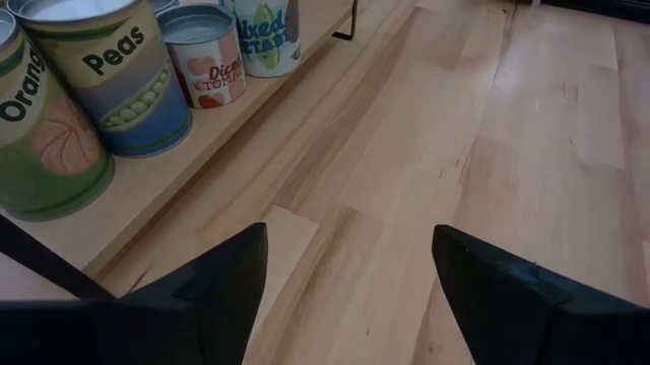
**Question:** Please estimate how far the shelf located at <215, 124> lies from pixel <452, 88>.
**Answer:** 27.1cm

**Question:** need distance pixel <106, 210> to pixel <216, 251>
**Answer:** 17.9cm

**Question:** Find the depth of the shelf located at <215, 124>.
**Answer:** 27.2cm

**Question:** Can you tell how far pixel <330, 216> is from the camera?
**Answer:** 27.0cm

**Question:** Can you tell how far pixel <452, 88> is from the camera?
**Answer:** 38.4cm

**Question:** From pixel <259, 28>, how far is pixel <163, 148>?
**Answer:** 12.8cm

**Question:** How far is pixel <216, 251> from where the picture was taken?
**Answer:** 8.1cm

